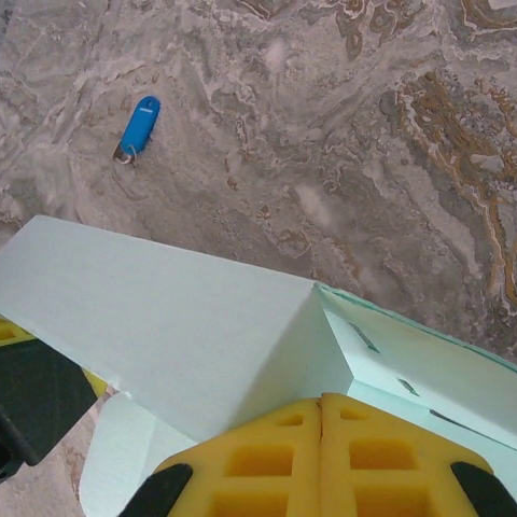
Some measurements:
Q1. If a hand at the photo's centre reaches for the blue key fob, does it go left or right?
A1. left

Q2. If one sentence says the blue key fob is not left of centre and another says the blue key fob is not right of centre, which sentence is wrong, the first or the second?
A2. the first

